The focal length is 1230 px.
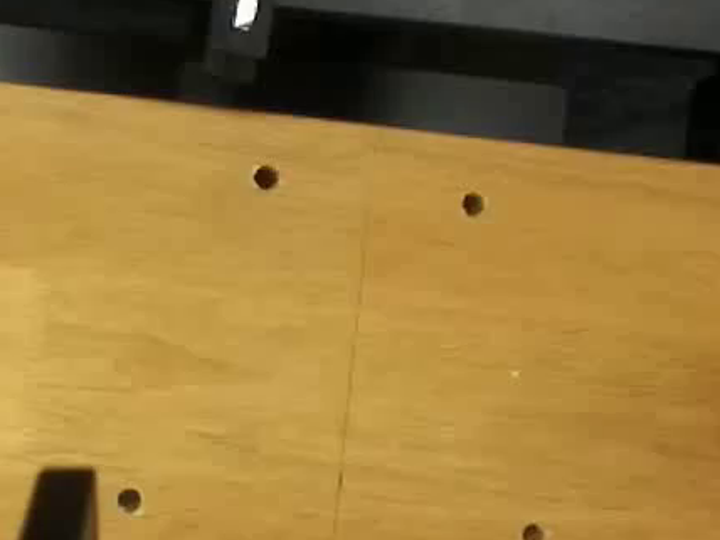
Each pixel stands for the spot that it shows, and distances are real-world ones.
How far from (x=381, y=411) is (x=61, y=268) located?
13.3 cm

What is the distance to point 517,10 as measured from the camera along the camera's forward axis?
1.696ft

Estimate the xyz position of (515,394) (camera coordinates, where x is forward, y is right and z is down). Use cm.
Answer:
(48.7, 5.9, 4.9)

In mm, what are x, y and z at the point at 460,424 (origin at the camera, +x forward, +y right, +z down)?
(482, 38, 60)

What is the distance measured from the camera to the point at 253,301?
0.466 metres

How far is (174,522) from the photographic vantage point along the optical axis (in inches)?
18.04

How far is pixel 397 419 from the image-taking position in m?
0.477

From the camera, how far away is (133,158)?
1.504ft

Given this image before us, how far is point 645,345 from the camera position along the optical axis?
0.498 m

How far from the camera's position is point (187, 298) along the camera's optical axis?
1.514ft

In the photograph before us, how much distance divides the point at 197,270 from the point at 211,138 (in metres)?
0.049

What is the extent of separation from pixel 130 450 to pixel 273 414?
2.20 inches

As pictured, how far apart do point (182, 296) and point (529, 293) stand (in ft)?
0.440

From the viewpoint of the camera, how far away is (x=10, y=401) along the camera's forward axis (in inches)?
17.60

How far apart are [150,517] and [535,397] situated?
6.15 inches

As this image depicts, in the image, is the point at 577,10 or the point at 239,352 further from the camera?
the point at 577,10

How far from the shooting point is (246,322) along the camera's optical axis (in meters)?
0.466

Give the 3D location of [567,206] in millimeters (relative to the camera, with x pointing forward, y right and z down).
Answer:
(492, 79, -24)

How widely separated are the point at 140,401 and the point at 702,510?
0.227 metres
